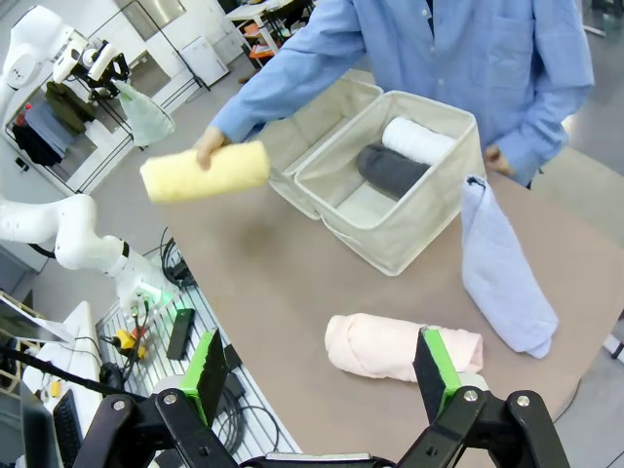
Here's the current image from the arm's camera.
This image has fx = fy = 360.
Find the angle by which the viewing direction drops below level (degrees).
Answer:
47°
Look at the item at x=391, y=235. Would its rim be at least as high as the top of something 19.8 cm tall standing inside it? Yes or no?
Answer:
no
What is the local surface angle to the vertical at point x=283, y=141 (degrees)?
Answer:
2°
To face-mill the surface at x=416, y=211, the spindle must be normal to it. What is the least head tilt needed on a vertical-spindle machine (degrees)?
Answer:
88°
